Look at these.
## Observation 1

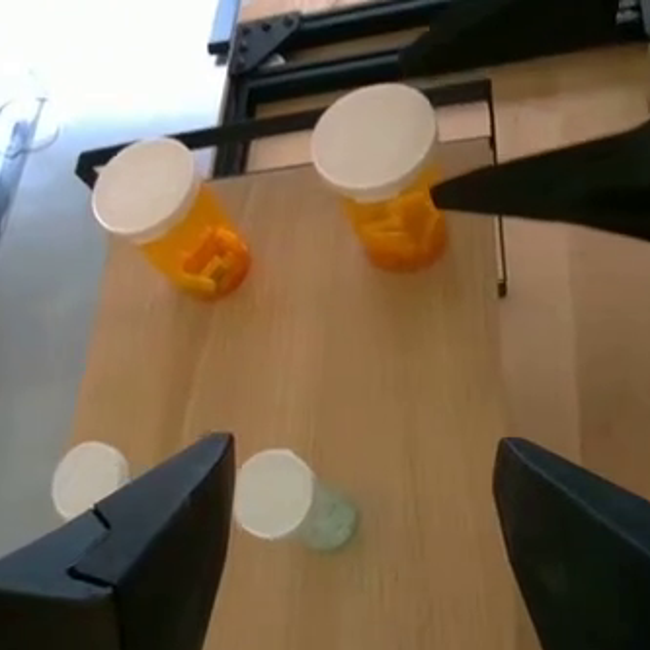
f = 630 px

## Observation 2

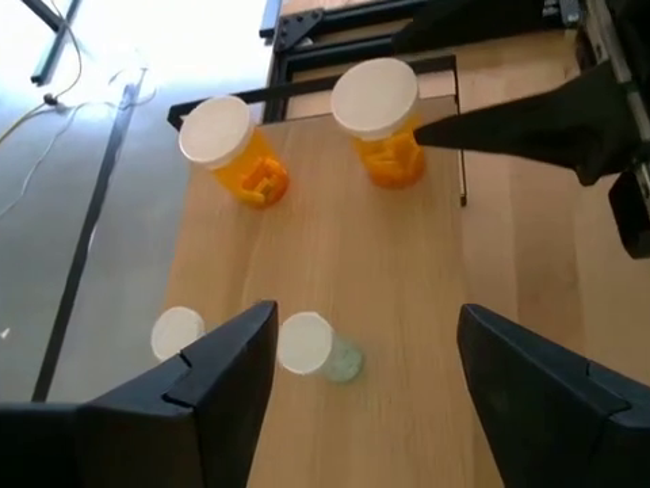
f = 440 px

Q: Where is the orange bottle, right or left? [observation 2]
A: Left.
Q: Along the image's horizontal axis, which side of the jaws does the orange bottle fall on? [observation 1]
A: Left.
